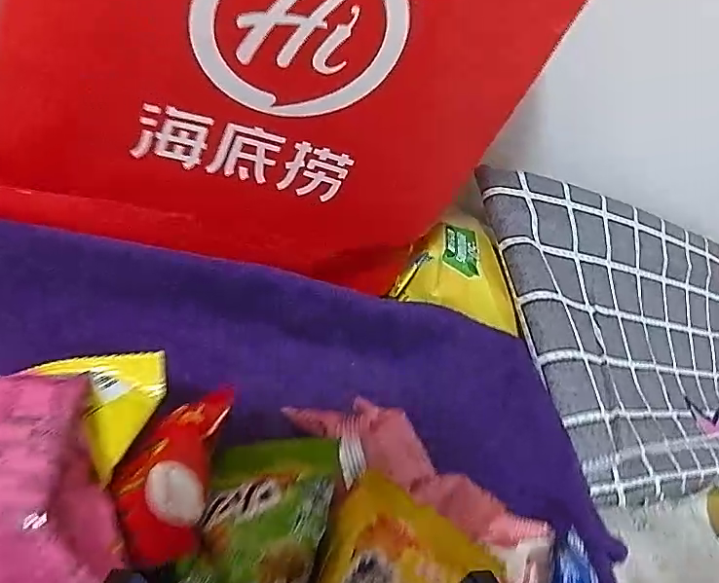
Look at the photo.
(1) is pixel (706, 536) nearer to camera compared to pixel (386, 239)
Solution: nope
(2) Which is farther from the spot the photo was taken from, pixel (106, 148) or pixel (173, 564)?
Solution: pixel (106, 148)
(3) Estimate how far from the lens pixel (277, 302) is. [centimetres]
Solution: approximately 29.1 cm
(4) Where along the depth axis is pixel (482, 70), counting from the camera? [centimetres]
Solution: approximately 25.1 cm
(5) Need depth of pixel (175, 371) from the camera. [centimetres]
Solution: approximately 25.6 cm
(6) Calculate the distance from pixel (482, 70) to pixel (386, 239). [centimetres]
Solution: approximately 10.1 cm
